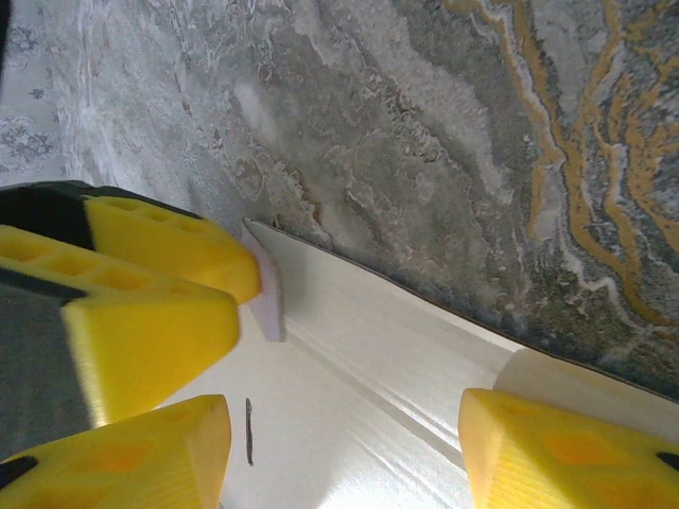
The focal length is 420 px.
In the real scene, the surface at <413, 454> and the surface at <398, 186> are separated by 8 cm, point to point.
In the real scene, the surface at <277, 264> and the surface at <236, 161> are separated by 5 cm, point to point.
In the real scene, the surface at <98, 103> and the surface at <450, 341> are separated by 34 cm, point to point.
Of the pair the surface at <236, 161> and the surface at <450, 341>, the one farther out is the surface at <236, 161>.
